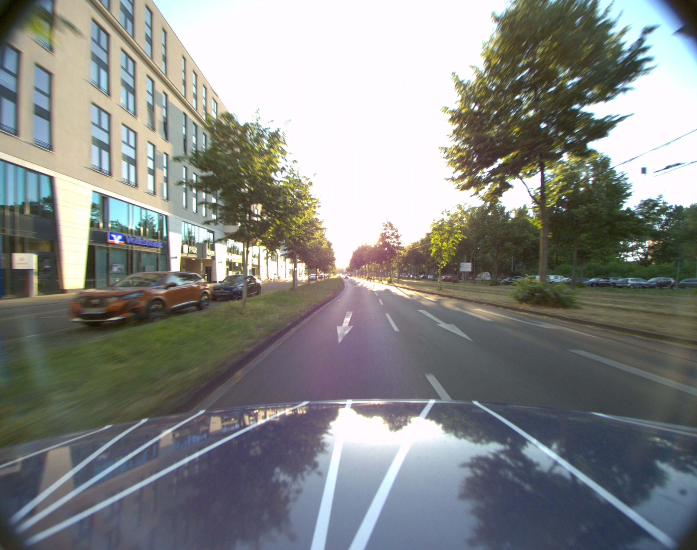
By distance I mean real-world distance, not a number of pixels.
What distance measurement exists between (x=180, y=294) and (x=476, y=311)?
11.4 metres

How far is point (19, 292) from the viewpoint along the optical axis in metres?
12.6

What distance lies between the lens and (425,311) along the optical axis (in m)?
10.7

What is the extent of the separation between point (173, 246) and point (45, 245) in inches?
365

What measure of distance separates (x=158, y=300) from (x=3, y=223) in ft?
43.8

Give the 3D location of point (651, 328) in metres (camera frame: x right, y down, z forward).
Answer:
(7.84, 1.32, 6.37)

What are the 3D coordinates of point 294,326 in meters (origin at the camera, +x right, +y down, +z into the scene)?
(-1.71, 1.52, 7.56)

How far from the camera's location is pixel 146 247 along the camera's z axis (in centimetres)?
2114

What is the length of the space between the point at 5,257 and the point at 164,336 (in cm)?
1505

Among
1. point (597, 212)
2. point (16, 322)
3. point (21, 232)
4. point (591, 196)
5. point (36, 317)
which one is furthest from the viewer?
point (591, 196)

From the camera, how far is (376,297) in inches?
681

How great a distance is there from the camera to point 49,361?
3901 mm

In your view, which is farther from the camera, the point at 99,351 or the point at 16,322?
the point at 16,322

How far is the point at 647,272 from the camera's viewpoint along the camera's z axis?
41728 mm

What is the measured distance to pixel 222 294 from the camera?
10.9 metres

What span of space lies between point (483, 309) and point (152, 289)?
12410 millimetres

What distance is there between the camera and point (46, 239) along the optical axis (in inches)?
551

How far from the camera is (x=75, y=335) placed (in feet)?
20.9

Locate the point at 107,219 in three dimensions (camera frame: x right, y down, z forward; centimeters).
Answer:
(-1754, -420, 1774)

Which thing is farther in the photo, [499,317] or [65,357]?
[499,317]

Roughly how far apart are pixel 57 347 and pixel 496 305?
14059mm

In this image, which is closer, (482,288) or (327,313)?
(327,313)

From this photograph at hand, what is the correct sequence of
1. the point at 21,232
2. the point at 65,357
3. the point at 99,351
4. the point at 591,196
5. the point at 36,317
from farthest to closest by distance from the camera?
the point at 591,196
the point at 21,232
the point at 36,317
the point at 99,351
the point at 65,357
